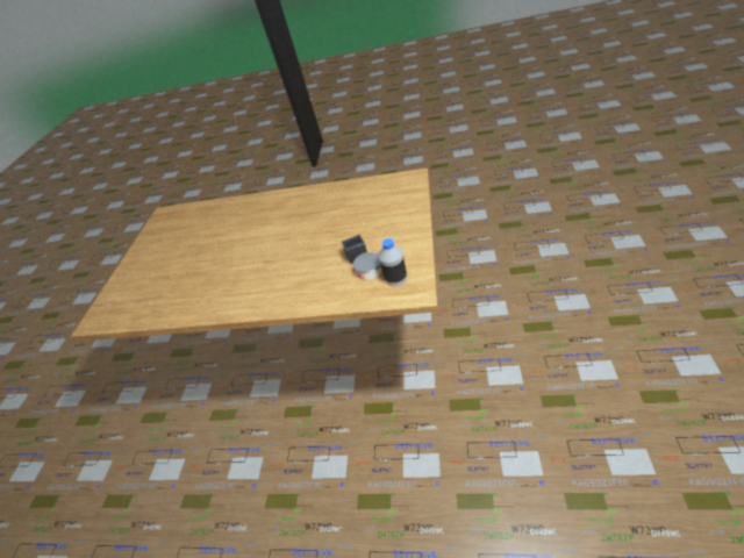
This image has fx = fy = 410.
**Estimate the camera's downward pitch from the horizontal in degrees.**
45

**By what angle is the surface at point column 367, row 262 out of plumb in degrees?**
90

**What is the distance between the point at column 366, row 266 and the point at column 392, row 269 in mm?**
102

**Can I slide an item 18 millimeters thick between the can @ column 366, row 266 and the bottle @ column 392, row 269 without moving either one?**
No

